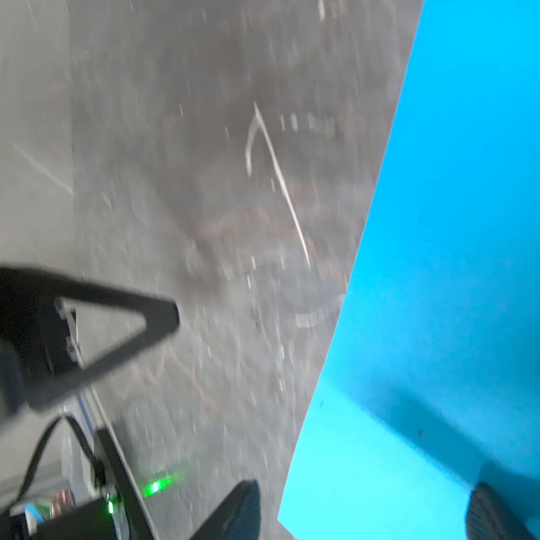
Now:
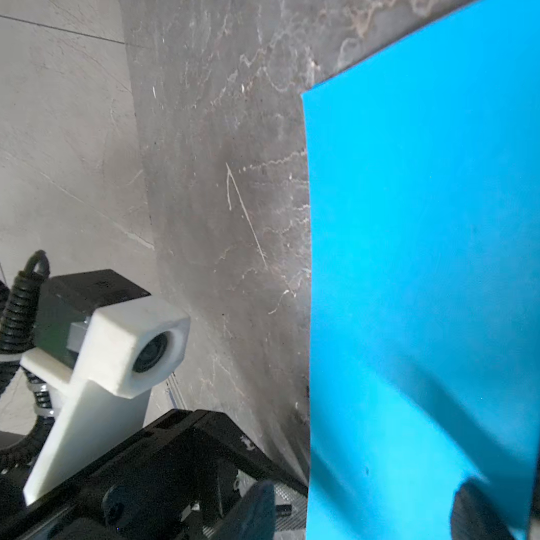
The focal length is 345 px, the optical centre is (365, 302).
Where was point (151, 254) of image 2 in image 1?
[65, 197]
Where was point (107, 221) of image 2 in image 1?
[3, 139]
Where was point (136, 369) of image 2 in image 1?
moved
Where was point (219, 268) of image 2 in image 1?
[203, 240]
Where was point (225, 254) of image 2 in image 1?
[223, 227]
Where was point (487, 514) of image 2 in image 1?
on the gripper
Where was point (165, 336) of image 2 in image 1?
moved
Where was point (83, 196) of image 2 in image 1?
out of view
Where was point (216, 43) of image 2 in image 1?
out of view
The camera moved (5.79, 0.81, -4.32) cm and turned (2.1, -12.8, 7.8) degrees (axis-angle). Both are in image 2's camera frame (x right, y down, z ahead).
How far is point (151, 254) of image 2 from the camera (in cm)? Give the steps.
Same point in image 1: (65, 197)
Lens distortion: small, but non-square pixels can throw off triangulation
Depth ~ 57.5 cm
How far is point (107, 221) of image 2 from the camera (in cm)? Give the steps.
Same point in image 1: (3, 139)
Lens distortion: small, but non-square pixels can throw off triangulation
Depth ~ 52.2 cm
